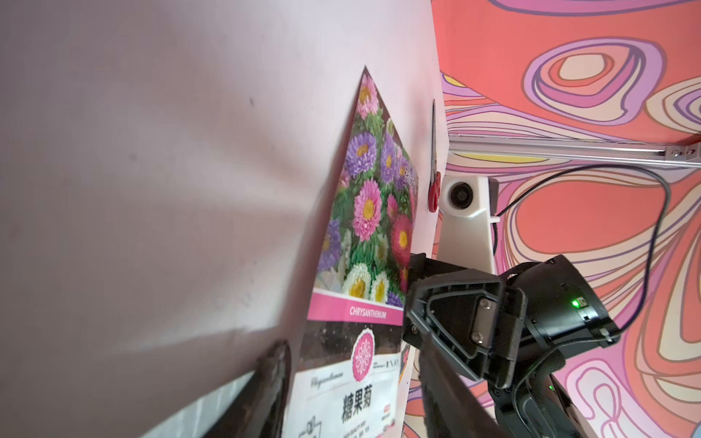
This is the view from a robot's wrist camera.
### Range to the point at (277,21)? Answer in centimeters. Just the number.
7.0

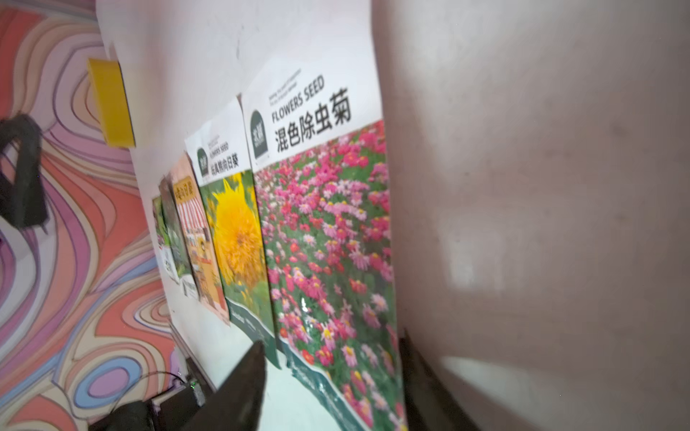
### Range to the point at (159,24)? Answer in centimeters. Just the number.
23.8

